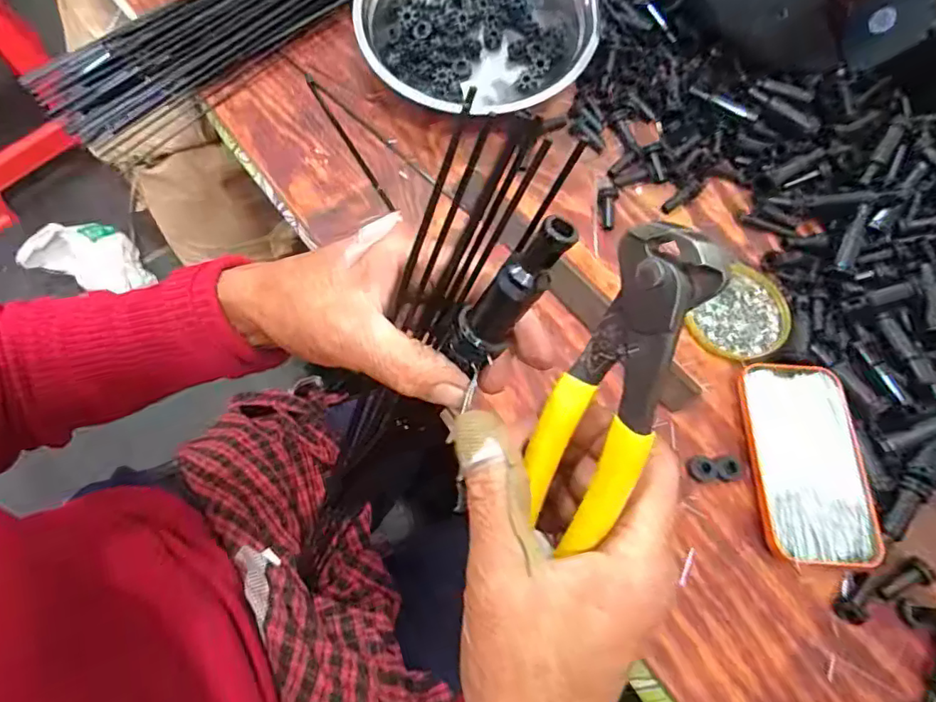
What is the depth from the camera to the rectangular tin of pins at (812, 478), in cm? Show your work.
Opposite edges: (792, 364), (829, 566)
True size parallel to the image plane ≈ 15.4 cm
Size in the image = √((829 − 792)² + (566 − 364)²) = 205 px
Focal length ≈ 550 px
Distance from the camera = focal length × true size ÷ size in the image = 550 × 15.4 ÷ 205 = 41.3 cm
